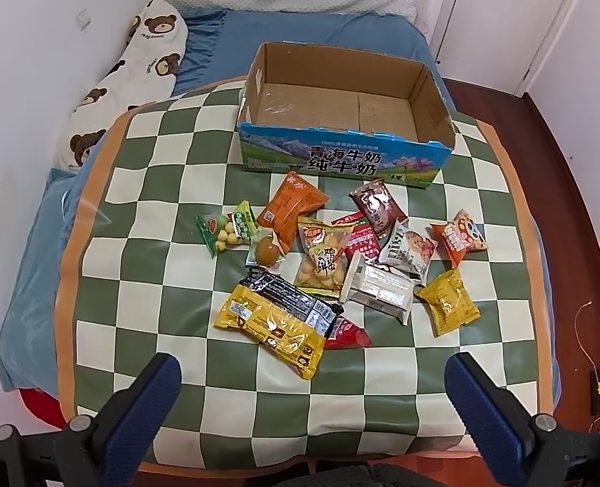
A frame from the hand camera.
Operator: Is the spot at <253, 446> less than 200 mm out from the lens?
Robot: No.
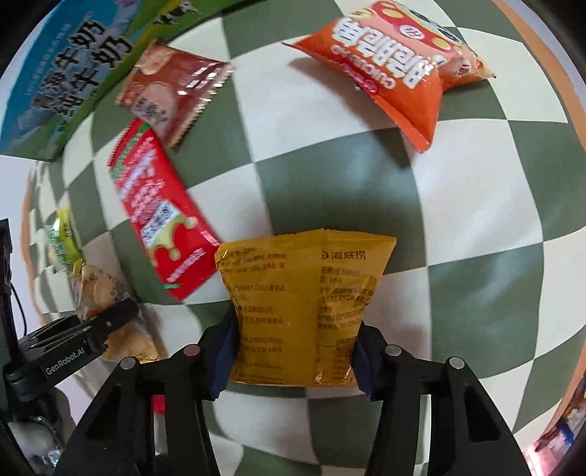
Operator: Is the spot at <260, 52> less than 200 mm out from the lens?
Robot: Yes.
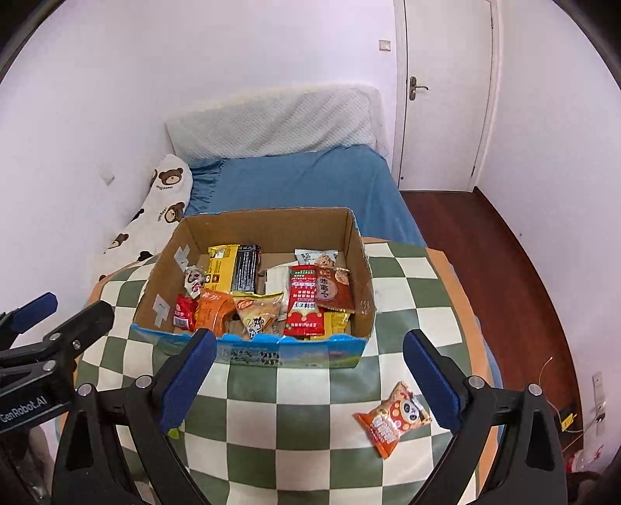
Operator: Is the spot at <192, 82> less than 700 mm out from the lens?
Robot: No.
